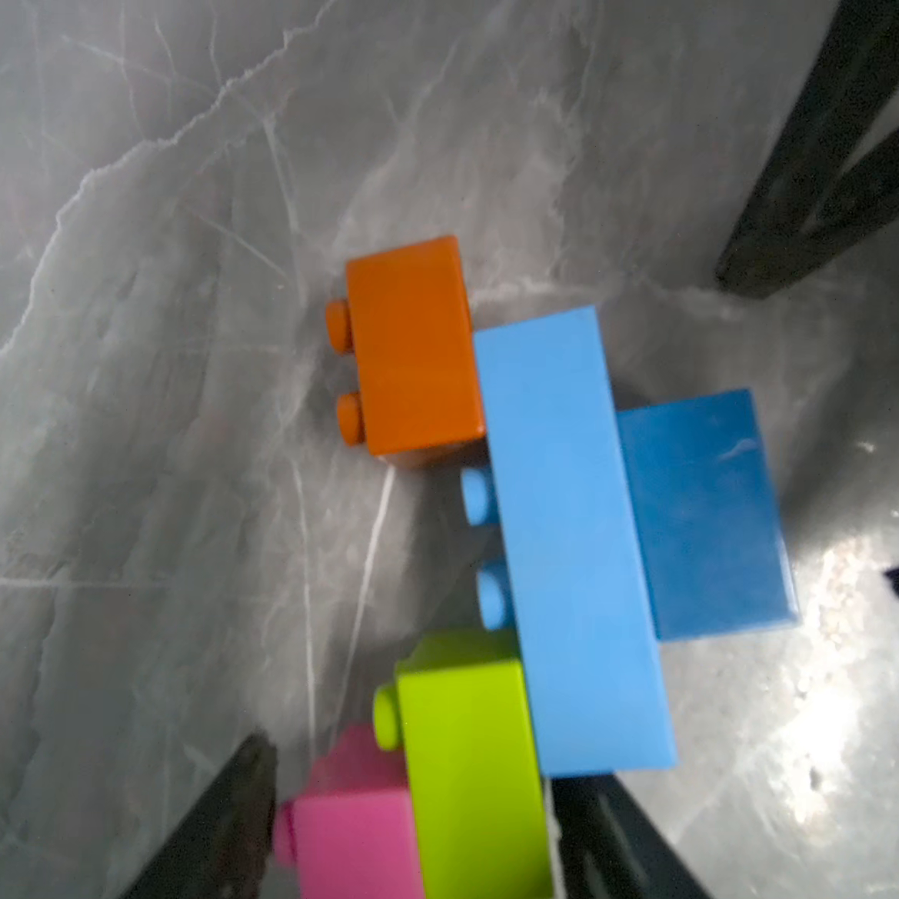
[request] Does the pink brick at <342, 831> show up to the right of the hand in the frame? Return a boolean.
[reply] False
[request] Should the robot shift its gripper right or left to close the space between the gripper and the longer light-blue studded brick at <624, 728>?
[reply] Right.
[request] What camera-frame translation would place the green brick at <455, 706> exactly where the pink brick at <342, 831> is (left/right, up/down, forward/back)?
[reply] 1.6 centimetres to the left / 1.8 centimetres down / 0.2 centimetres forward.
